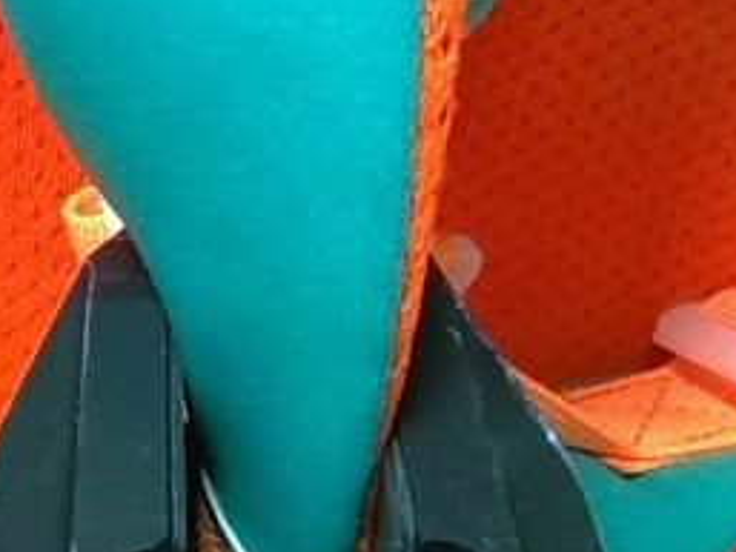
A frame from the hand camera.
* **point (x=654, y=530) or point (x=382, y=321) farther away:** point (x=654, y=530)
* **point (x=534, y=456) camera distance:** 87 mm
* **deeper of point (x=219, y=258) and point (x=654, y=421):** point (x=654, y=421)
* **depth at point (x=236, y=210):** 84 mm
